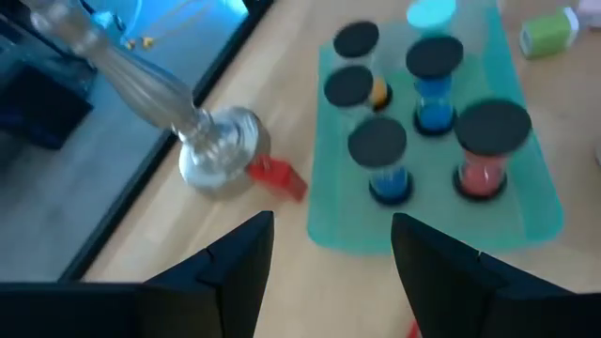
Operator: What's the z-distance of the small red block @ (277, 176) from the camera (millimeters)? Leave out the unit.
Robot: 321
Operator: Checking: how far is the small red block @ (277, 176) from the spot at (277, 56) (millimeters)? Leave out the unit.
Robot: 264
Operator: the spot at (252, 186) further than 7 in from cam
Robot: yes
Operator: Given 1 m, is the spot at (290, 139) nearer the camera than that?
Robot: yes
